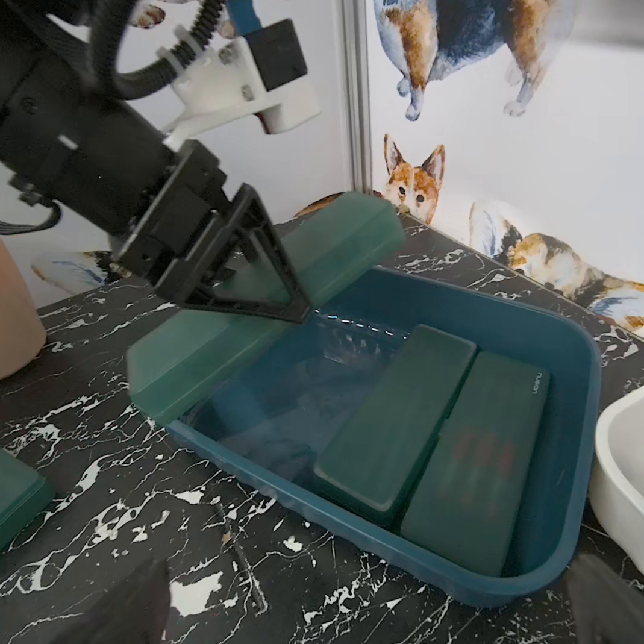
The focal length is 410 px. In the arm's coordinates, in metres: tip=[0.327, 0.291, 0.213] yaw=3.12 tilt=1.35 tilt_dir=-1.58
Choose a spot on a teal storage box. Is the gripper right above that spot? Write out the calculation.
Teal storage box: at (527, 581)
Spot straight below the gripper: below the image
Error right in the image ≈ 0.076 m
Error up in the image ≈ 0.049 m
Image right, in the arm's axes = (cos(yaw), sin(yaw)) = (cos(3.12), sin(3.12)) = (-1.000, 0.022)
Image up, in the arm's axes = (-sin(yaw), cos(yaw)) = (-0.022, -1.000)
Move = error right × image right + error up × image up = 0.076 × (-1.000, 0.022) + 0.049 × (-0.022, -1.000) = (-0.077, -0.047) m
Target = tip + move = (0.327, 0.291) + (-0.077, -0.047) = (0.250, 0.244) m
Distance to move = √((-0.077)² + (-0.047)²) = 0.090 m
Lined up (within 0.02 m)? 0.090 ≥ 0.02, so no
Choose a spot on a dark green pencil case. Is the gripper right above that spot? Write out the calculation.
Dark green pencil case: at (246, 333)
Spot straight below the gripper: below the image
Error right in the image ≈ -0.075 m
Error up in the image ≈ 0.145 m
Image right, in the arm's axes = (cos(yaw), sin(yaw)) = (cos(3.12), sin(3.12)) = (-1.000, 0.022)
Image up, in the arm's axes = (-sin(yaw), cos(yaw)) = (-0.022, -1.000)
Move = error right × image right + error up × image up = -0.075 × (-1.000, 0.022) + 0.145 × (-0.022, -1.000) = (0.072, -0.147) m
Target = tip + move = (0.327, 0.291) + (0.072, -0.147) = (0.399, 0.144) m
Distance to move = √(0.072² + (-0.147)²) = 0.164 m
Lined up (within 0.02 m)? 0.164 ≥ 0.02, so no
